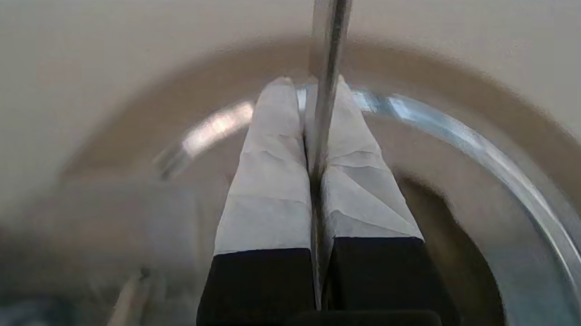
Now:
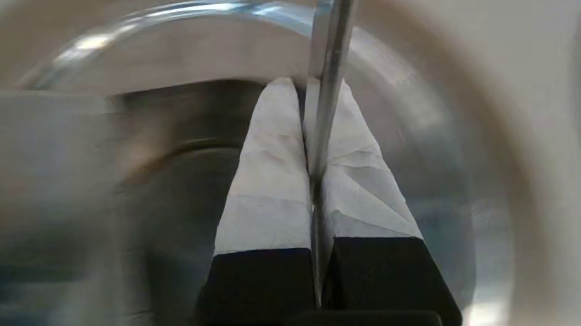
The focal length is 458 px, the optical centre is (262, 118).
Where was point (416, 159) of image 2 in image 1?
[531, 259]
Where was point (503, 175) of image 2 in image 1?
out of view
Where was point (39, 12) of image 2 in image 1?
[158, 99]
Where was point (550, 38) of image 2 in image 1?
out of view
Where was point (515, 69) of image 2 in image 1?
out of view
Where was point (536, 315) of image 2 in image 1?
out of view
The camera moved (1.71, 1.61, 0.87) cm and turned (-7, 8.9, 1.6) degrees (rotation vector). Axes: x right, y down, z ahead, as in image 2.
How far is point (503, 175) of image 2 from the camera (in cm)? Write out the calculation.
In image 1: out of view, so can't triangulate
Depth ≈ 23.7 cm
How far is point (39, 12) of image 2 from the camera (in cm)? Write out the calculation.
In image 1: (158, 99)
Lens distortion: small
Without the rotation = (158, 99) rotated by (7, -8.9, -1.6) degrees = (77, 44)
Parallax in x = 77 - 39 = 38 px
Pixels from centre = 77 - 262 = -185 px
Depth = (focal length * move right - pixels from centre * move ahead) / parallax = (458 * 1.71 - (-185) * 0.87) / 38 = (783.18 - (-160.95)) / 38 = 944.13 / 38 = 24.8 cm
